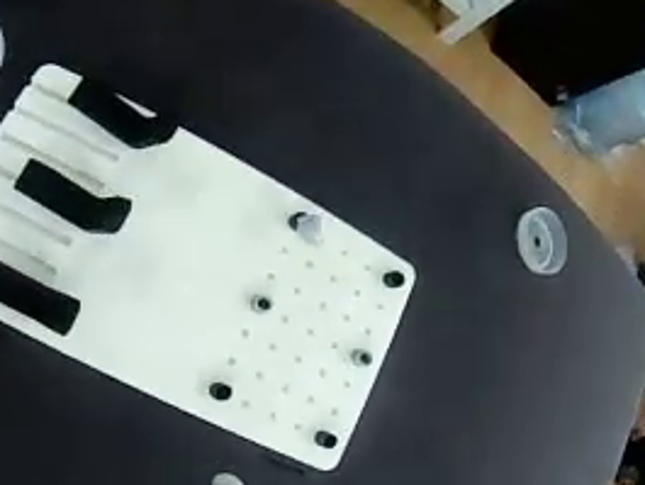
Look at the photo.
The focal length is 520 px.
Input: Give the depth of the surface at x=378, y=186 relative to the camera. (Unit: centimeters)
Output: That's 38.6 cm.
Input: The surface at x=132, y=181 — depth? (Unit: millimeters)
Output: About 299 mm from the camera.
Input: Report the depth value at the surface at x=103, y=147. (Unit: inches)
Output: Approximately 11.6 in.
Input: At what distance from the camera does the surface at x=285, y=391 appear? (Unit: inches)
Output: It's roughly 12.6 in from the lens.
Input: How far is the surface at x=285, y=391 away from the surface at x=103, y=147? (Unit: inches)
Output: Approximately 7.6 in.
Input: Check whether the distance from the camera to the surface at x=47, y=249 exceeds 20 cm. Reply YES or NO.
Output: YES
